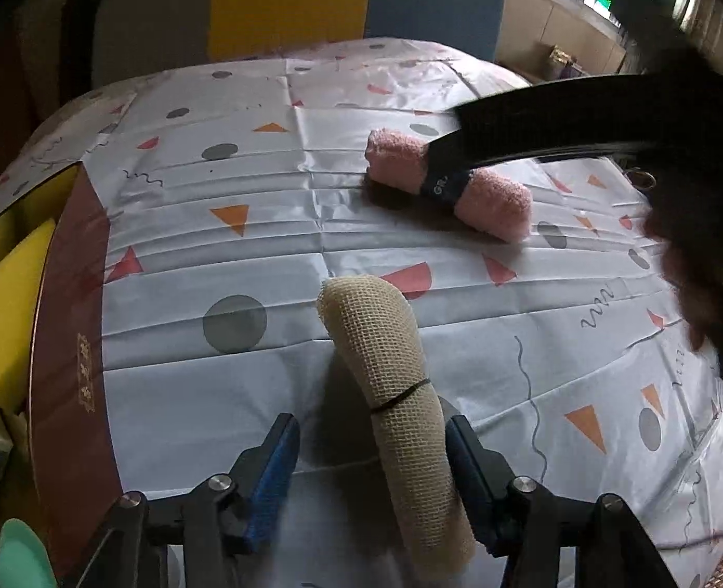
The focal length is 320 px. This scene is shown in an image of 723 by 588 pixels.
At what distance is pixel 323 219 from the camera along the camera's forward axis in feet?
0.624

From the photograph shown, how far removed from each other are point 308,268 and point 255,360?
0.057 metres

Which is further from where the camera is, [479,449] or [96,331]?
[96,331]

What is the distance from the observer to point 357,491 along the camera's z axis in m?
0.103

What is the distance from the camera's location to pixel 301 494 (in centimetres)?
9.9

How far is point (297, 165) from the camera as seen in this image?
22.4 cm

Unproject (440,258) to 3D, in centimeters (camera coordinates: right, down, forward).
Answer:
(4.7, -2.1, 18.6)

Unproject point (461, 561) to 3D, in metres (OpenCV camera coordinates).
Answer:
(0.035, 0.091, 0.078)

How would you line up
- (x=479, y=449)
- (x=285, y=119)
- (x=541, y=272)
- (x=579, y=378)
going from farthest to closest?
(x=285, y=119)
(x=541, y=272)
(x=579, y=378)
(x=479, y=449)

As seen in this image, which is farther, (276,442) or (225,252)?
(225,252)

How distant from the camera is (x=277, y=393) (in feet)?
0.404

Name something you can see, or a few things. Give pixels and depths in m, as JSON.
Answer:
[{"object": "beige roll", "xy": [405, 415], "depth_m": 0.094}]

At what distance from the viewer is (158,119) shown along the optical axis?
0.931 ft

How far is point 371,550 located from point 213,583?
0.074 metres

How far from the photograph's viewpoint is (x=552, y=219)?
0.243 m

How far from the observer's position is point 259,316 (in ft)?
0.471

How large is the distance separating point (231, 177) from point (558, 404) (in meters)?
0.253

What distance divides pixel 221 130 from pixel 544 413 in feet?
1.104
